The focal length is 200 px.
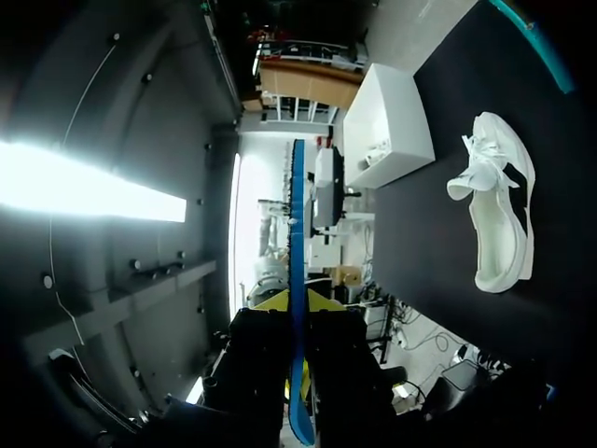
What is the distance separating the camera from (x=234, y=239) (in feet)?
16.01

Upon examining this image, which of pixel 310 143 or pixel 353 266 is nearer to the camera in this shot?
pixel 353 266

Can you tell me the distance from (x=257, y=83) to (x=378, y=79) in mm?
4440

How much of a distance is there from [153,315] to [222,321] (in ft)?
8.75

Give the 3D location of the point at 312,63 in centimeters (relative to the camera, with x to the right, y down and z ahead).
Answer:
(20.3, -269.6, 259.4)

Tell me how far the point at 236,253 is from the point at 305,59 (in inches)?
182.84

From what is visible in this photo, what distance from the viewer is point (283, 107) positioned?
15.385 feet

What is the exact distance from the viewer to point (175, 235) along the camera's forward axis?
3383 millimetres

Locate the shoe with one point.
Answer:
[494,217]

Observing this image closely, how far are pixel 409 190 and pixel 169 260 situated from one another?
394.0 centimetres

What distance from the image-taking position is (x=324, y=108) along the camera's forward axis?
4.83 meters

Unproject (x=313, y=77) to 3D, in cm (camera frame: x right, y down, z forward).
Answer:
(23.0, -238.9, 268.7)

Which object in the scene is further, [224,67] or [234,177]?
[234,177]

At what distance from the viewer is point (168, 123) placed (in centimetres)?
262.0

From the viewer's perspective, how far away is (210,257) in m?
4.72

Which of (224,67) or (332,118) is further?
(332,118)

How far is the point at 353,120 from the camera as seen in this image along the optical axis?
0.71m

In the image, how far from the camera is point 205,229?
4.71 meters
